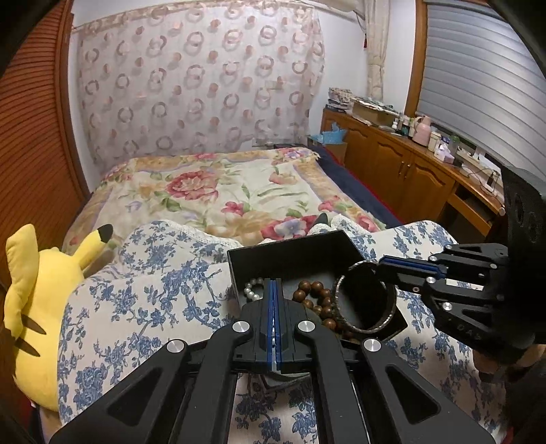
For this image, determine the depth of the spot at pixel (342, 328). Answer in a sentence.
Relative to the camera, the spot at pixel (342, 328) sits at a depth of 0.6 ft.
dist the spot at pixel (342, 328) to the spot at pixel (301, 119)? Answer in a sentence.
As the crow flies, the spot at pixel (342, 328) to the spot at pixel (301, 119) is 6.9 ft.
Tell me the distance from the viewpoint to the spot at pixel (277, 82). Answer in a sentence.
The distance between the camera and the spot at pixel (277, 82) comes out to 5.2 ft.
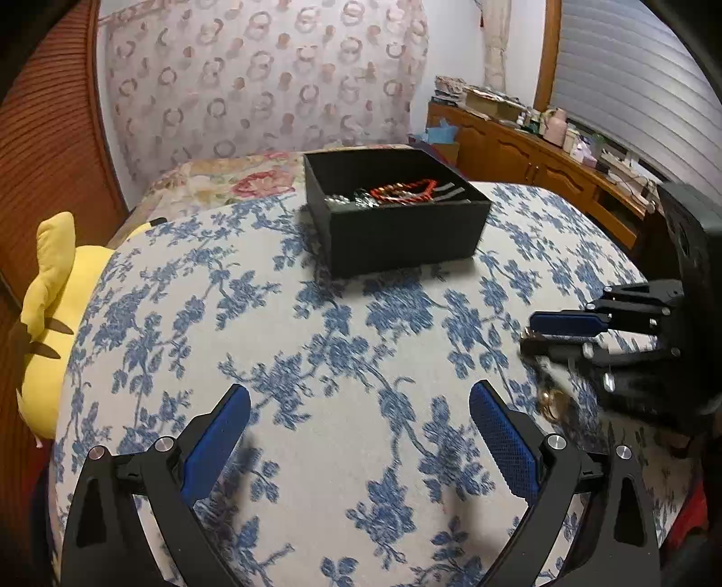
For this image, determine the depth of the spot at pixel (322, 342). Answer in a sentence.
Relative to the camera, the spot at pixel (322, 342) sits at a depth of 0.5 ft.
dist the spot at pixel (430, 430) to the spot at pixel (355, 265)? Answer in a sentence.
As the crow flies, the spot at pixel (430, 430) to the spot at pixel (355, 265) is 0.4 ft.
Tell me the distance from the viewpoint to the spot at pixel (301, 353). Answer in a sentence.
The distance between the camera and the spot at pixel (301, 353) comes out to 0.5 ft.
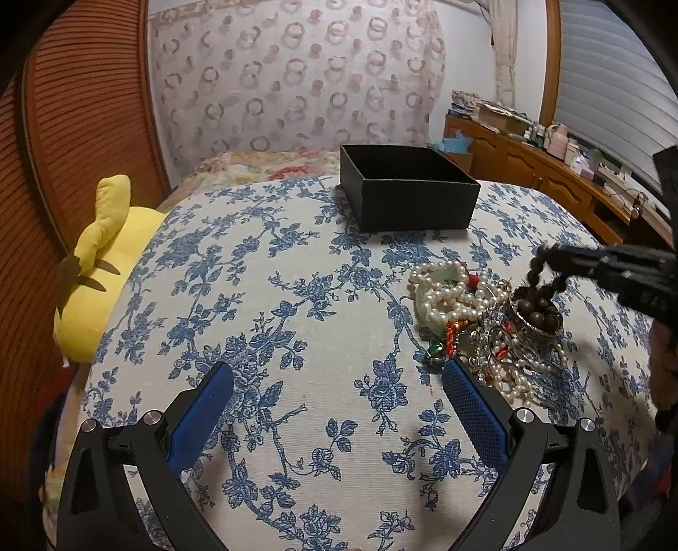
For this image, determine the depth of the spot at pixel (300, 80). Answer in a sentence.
Relative to the camera, the spot at pixel (300, 80) sits at a depth of 4.9 ft.
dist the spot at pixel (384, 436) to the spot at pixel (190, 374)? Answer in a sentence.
As the crow flies, the spot at pixel (384, 436) to the spot at pixel (190, 374) is 0.4 ft.
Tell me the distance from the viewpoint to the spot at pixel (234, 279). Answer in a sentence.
The distance between the camera and the spot at pixel (234, 279) comes out to 0.7 ft.
